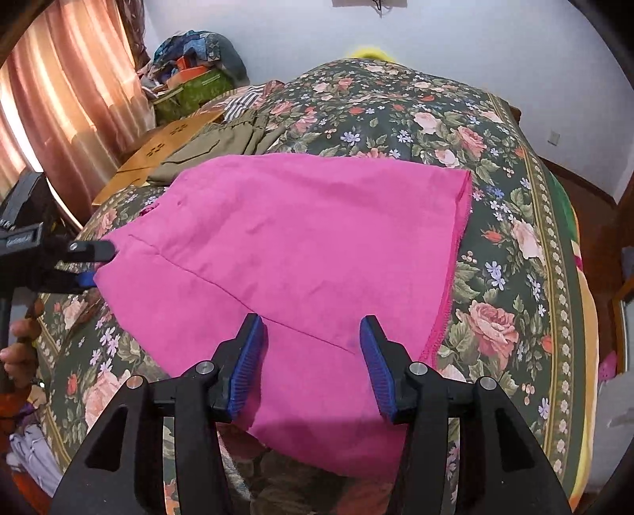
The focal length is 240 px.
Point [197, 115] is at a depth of 78.0 cm.
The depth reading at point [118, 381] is 9.4 cm.
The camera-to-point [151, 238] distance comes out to 15.9 cm.
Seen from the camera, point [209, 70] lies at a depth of 116.9 cm.
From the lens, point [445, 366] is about 11.3 cm away.
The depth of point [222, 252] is 14.7 cm.
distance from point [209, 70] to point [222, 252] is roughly 176.5 cm
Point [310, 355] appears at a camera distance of 10.7 cm.
